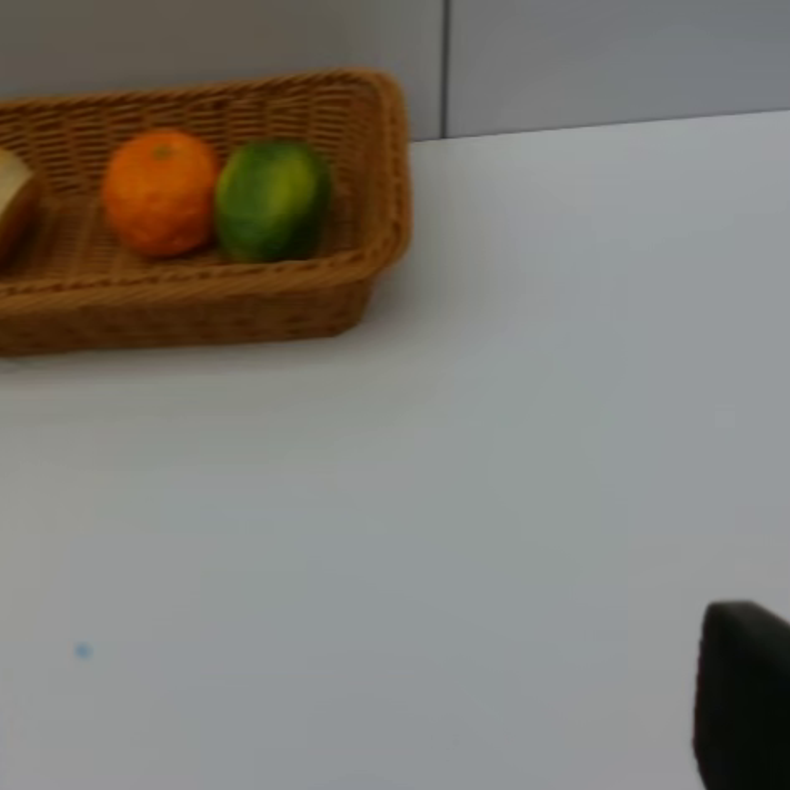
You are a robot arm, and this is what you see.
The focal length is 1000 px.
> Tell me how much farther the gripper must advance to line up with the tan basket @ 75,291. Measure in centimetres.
39.6 cm
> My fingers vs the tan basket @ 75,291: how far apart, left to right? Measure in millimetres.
119 mm to the left
